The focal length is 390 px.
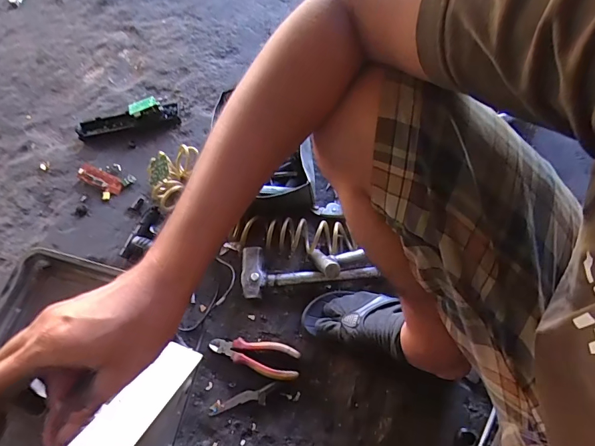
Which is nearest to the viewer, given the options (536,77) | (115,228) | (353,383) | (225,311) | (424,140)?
(536,77)

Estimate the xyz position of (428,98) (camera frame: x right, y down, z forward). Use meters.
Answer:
(0.103, -0.098, 0.304)

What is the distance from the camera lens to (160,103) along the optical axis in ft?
3.324

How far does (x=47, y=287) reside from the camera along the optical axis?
831mm

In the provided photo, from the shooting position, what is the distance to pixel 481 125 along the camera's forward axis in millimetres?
328

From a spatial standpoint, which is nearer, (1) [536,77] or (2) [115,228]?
(1) [536,77]

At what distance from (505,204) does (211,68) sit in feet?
3.168

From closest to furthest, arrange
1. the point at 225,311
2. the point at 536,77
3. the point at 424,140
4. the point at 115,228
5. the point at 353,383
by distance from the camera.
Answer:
the point at 536,77 < the point at 424,140 < the point at 353,383 < the point at 225,311 < the point at 115,228

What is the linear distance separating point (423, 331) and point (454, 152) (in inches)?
12.54

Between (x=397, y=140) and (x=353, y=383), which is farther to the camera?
(x=353, y=383)

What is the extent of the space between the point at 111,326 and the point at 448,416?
603mm

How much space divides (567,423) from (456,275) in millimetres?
131

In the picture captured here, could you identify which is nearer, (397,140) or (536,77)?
(536,77)

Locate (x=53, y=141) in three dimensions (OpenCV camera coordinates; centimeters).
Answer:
(-64.0, -21.4, 101.5)

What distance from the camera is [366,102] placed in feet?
1.051

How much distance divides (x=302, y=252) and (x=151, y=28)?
0.871 m

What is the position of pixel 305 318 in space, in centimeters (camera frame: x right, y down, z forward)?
(1.6, 18.1, 73.1)

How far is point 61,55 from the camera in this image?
3.766 feet

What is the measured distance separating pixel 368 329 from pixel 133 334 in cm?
45.7

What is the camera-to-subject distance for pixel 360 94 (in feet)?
1.050

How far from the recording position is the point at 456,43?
24.6 cm

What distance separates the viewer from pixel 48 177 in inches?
38.21

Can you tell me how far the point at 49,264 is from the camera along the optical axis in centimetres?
83.1
